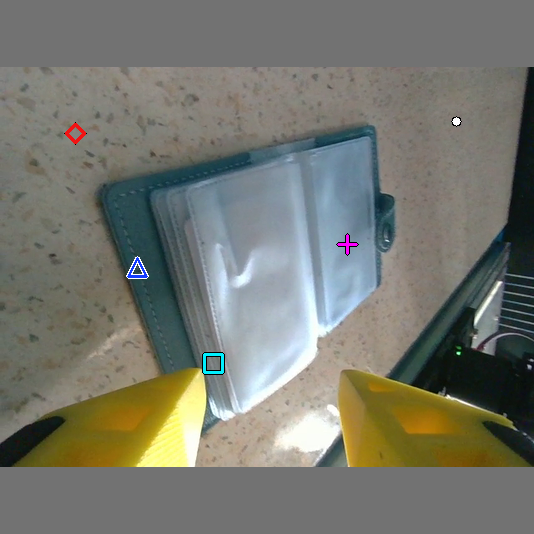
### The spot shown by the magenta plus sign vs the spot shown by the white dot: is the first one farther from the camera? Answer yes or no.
no

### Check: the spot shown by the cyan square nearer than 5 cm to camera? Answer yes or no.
no

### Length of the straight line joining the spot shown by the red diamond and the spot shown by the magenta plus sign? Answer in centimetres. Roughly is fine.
13 cm

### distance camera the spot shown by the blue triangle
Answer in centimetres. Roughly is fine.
10 cm

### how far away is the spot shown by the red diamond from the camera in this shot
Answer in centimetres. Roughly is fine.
9 cm

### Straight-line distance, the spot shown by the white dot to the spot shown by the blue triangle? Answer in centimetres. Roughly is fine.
31 cm

